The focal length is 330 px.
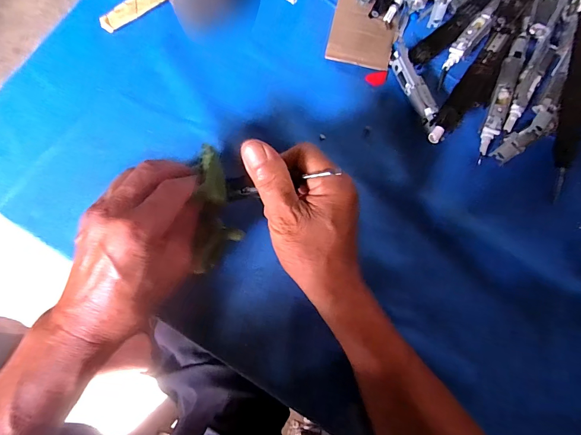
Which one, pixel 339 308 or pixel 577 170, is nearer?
pixel 339 308

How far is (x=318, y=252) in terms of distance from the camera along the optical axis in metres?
0.238

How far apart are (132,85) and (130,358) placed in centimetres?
59.3

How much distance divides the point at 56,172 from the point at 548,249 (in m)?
0.472

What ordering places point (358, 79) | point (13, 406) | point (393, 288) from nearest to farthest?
1. point (13, 406)
2. point (393, 288)
3. point (358, 79)

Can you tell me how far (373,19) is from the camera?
35.7cm

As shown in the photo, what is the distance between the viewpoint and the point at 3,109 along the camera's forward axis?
0.340 meters

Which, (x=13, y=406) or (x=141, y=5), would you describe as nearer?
(x=13, y=406)

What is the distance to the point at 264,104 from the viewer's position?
0.343 m

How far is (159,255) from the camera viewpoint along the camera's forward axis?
23.9cm

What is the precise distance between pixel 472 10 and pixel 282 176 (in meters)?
0.289

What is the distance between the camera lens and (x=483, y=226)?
12.03 inches

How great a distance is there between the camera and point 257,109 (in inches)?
13.37

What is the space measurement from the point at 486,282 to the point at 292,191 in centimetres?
19.7

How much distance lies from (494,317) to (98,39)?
18.82 inches

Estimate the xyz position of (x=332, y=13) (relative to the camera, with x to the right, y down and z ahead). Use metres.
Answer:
(0.045, -0.221, 0.361)

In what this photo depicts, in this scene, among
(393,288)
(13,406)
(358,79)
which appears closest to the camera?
(13,406)

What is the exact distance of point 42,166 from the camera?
12.99 inches

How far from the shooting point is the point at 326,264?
0.238m

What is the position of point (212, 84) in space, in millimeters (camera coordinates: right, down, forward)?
(-80, -138, 349)

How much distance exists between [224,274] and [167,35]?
262 mm

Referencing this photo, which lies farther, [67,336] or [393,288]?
[393,288]

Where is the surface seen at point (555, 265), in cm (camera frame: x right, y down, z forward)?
(24.2, 4.4, 30.1)
